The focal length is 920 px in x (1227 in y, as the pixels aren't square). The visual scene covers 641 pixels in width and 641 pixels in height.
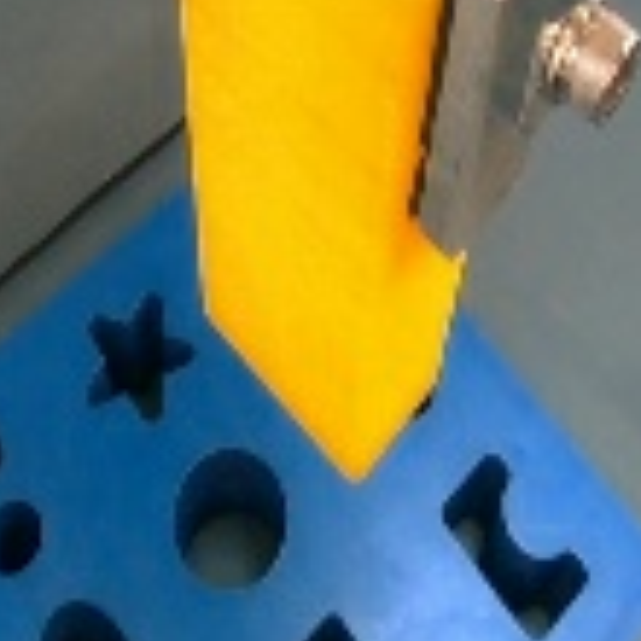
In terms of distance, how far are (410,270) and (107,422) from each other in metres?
0.23

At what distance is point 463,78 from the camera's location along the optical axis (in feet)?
0.37

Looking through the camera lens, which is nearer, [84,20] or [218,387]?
[218,387]

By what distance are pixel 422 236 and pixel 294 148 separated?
0.88 inches

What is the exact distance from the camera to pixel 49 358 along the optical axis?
0.37 meters

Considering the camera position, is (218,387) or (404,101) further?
(218,387)

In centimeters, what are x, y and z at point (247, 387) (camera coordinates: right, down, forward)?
(-2.9, 2.0, 36.7)

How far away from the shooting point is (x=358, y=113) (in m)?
0.13

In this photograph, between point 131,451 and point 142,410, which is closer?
point 131,451

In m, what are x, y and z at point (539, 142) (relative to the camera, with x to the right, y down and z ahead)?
(0.116, -0.072, 0.490)

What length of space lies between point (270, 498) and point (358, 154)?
25.1 cm

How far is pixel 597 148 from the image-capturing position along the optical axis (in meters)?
0.49

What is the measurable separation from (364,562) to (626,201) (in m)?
0.23

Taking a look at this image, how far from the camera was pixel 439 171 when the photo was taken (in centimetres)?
12.6

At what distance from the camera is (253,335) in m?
0.18

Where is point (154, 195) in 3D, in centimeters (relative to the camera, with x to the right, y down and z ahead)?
(-8.6, -4.9, 46.6)

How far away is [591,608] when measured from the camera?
34.0 cm

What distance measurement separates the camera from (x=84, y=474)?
0.35m

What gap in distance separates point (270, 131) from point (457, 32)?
42mm

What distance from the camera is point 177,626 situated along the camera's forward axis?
0.33 metres

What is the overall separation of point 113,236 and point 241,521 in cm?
13.4

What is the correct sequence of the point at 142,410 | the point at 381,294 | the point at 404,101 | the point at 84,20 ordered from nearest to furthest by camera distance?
the point at 404,101 < the point at 381,294 < the point at 142,410 < the point at 84,20

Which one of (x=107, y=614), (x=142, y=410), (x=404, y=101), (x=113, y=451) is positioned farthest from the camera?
(x=142, y=410)
